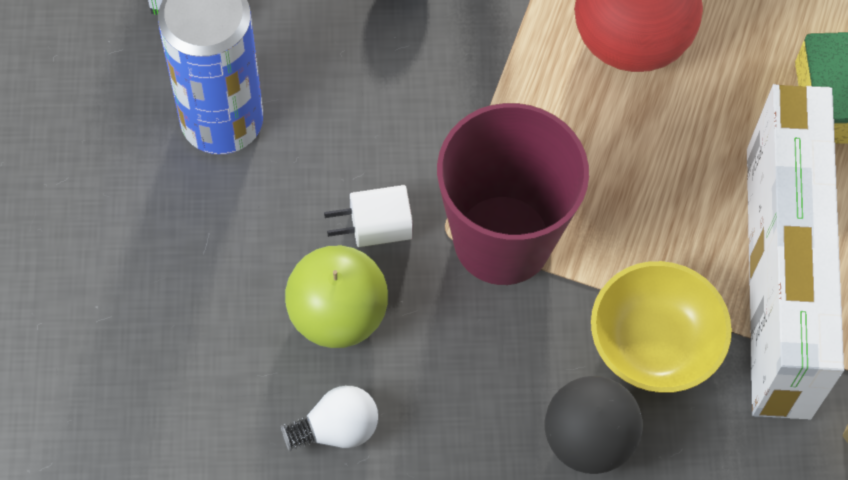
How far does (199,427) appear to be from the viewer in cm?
109.5

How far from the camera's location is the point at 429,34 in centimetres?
120.7

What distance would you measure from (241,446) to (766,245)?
13.09 inches

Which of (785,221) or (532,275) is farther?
(532,275)

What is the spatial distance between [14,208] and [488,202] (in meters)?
0.296

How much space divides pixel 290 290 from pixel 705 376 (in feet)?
0.820

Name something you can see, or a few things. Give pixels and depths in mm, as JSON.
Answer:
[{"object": "cup", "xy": [510, 189], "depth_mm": 1147}, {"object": "ball", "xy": [593, 424], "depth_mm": 1043}]

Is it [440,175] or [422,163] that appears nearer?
[440,175]

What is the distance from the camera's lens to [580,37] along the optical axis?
1207 mm

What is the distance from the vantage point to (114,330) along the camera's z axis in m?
1.119

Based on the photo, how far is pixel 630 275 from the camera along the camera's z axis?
3.656 feet

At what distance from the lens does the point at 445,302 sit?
1131 millimetres

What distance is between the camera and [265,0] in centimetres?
121.5

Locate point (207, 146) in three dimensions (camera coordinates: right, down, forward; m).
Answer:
(-0.136, -0.059, 1.156)

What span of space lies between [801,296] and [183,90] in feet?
1.250

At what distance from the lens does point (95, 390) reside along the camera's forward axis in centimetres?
110.3

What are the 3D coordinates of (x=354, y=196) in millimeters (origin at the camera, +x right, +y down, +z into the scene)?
(-43, -27, 1130)
